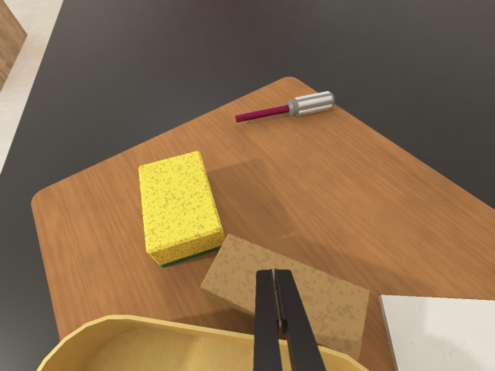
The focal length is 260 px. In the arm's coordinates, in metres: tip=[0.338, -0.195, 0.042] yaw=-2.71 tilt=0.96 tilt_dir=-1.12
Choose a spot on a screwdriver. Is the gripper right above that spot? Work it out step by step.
Screwdriver: pixel (295, 107)
Going straight down, the gripper lands at: (270, 300)
Gap right in the picture: about 0.044 m
Gap up in the picture: about 0.210 m
Picture right, in the arm's axes = (cos(yaw), sin(yaw)) = (cos(-2.71), sin(-2.71)) = (-0.908, -0.418)
Picture up, in the arm's axes = (-sin(yaw), cos(yaw)) = (0.418, -0.908)
Move = gap right * picture right + gap up * picture up = 0.044 * (-0.908, -0.418) + 0.210 * (0.418, -0.908) = (0.048, -0.209) m
Target = tip + move = (0.338, -0.195) + (0.048, -0.209) = (0.386, -0.404) m
Length of the move = sqrt(0.048^2 + (-0.209)^2) = 0.214 m
Lined up (within 0.02 m)? 0.214 >= 0.02, so no
